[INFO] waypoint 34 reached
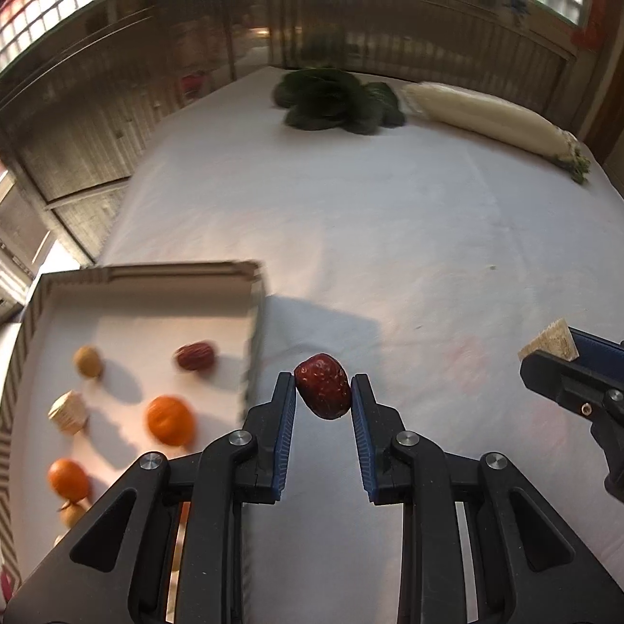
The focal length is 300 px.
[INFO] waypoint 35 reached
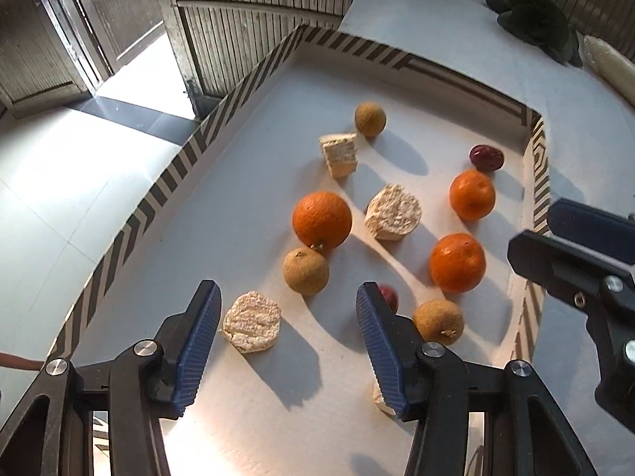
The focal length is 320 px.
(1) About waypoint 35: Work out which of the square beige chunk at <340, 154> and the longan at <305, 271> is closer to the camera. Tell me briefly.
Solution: The longan, by the look of it.
